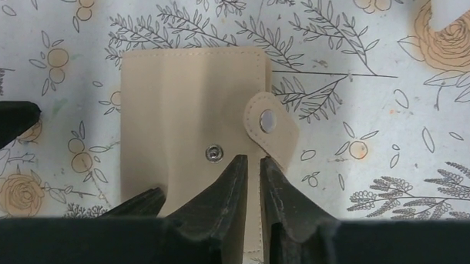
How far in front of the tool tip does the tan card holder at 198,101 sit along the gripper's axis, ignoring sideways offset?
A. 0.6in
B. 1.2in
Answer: B
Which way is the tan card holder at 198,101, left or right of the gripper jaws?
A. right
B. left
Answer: B
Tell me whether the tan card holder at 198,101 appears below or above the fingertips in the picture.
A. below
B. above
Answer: B
